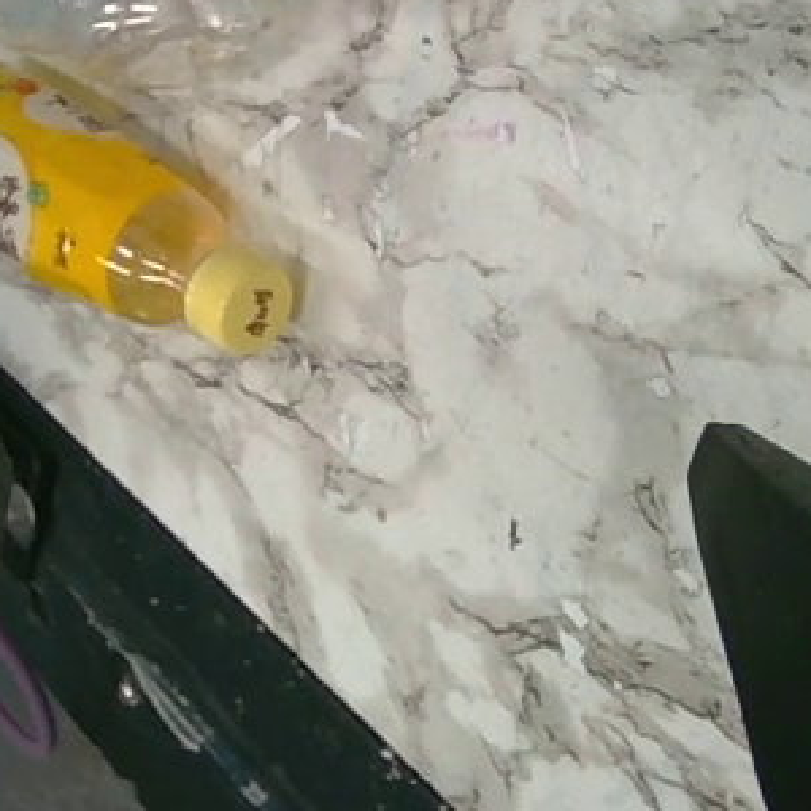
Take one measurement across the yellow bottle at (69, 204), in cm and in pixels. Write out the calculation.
Real size ≈ 5.4 cm
Edges: (32, 273), (110, 131)
Size in the image = √((110 − 32)² + (273 − 131)²) = 162 px
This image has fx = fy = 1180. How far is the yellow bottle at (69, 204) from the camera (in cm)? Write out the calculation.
Depth = focal length × real size ÷ size in the image = 1180 × 5.4 ÷ 162 = 39.3 cm
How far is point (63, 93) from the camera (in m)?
0.431
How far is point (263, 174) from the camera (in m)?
0.380
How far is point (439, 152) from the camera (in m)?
0.321
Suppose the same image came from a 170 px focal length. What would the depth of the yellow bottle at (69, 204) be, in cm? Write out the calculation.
Depth = focal length × real size ÷ size in the image = 170 × 5.4 ÷ 162 = 5.7 cm
